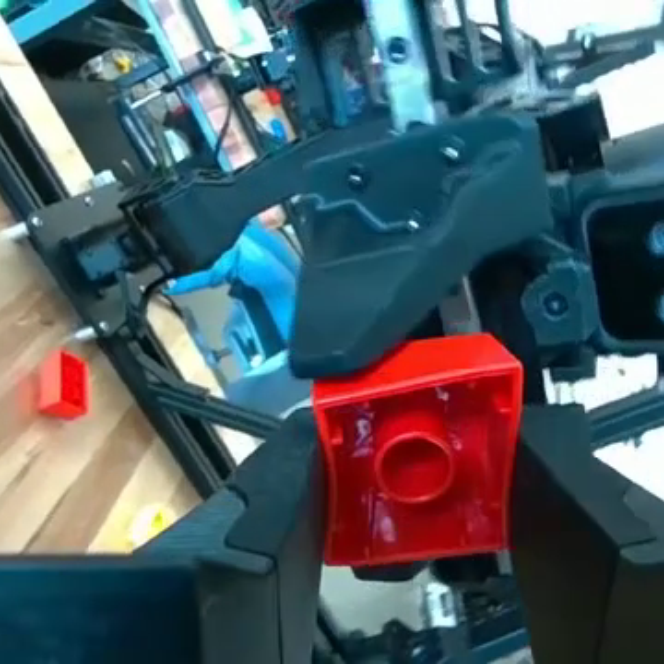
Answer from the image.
Tip to tip, the red block located at [65, 369] measures about 5.4 cm.
